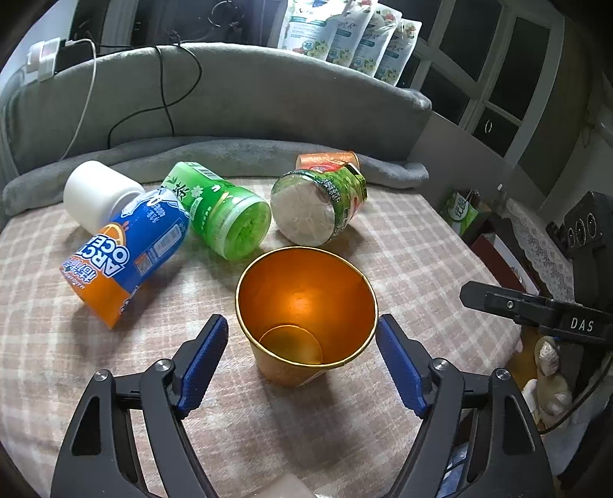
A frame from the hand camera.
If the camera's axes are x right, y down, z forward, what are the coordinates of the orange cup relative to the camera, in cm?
[0.3, 4.4, 17.0]
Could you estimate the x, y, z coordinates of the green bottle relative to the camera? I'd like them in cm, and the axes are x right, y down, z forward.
[-6.5, -3.3, 18.2]
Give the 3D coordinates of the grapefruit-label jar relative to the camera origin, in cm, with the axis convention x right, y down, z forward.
[1.4, -4.4, 21.6]
